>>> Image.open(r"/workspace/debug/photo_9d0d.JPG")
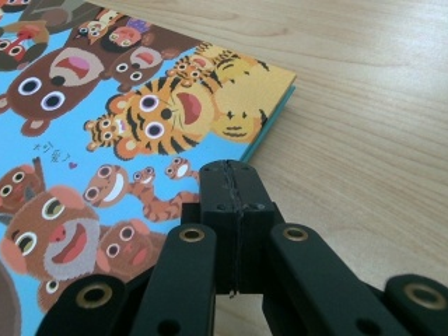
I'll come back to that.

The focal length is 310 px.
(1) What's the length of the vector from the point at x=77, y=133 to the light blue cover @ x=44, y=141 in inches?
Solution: about 0.6 in
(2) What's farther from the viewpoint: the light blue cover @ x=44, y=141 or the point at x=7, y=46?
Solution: the point at x=7, y=46
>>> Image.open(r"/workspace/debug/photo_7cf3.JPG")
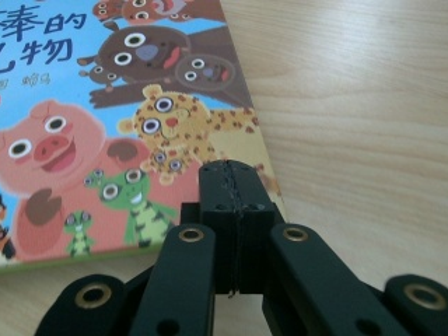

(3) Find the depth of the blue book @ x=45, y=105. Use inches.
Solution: about 5.5 in
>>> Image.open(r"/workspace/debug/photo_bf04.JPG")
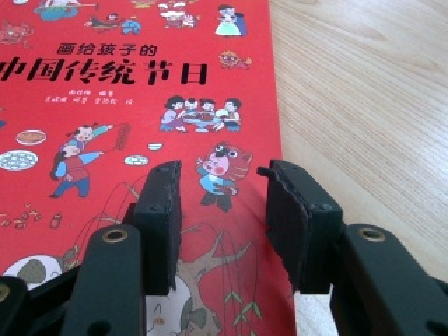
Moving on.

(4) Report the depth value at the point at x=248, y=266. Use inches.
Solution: about 4.1 in
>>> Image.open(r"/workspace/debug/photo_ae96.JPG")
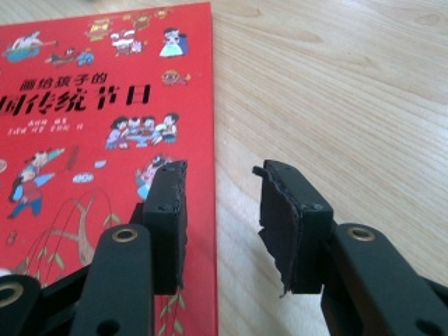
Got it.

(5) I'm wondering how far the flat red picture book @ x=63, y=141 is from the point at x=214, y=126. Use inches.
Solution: about 3.1 in
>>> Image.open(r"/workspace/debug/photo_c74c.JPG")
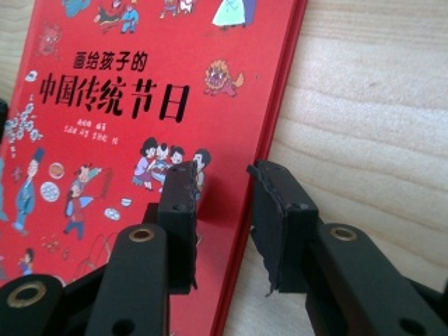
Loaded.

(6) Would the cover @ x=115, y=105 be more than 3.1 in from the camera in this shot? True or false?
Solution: true
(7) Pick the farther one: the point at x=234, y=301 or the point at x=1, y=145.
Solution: the point at x=1, y=145
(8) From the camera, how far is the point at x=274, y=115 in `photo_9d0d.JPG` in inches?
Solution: about 5.3 in
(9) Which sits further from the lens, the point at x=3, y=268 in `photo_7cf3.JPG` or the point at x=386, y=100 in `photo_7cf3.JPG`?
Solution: the point at x=386, y=100 in `photo_7cf3.JPG`
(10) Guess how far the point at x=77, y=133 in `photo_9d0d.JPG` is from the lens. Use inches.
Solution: about 4.9 in
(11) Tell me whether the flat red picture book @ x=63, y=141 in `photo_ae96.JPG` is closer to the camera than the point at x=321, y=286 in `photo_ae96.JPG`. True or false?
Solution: false
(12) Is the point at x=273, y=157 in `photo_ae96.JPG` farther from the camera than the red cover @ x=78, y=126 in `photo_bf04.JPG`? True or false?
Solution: true
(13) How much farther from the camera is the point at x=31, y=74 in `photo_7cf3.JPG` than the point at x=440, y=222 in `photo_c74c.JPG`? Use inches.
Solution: 2.4 in
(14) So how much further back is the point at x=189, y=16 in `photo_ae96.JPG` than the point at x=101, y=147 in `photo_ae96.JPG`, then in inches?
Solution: about 2.3 in
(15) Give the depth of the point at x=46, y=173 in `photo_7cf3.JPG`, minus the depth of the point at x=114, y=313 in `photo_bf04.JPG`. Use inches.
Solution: 2.9 in
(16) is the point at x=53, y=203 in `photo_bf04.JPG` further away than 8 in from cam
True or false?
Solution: false
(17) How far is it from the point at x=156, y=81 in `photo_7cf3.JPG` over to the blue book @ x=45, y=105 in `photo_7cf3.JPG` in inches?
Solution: about 2.1 in
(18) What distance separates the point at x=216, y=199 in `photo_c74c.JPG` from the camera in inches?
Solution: about 4.2 in
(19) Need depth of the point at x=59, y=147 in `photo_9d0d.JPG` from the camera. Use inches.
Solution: about 4.8 in
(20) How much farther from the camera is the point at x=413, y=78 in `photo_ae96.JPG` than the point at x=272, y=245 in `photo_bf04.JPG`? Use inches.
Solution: 2.7 in
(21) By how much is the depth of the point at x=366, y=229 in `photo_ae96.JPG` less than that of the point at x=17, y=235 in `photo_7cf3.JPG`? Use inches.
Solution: 1.3 in
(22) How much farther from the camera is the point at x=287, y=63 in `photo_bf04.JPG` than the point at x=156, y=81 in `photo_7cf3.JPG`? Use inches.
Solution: 1.0 in
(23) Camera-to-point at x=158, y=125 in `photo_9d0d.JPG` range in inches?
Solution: about 4.9 in
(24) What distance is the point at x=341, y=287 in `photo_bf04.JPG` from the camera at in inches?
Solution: about 2.7 in
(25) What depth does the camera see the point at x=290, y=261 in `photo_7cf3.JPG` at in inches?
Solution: about 2.4 in
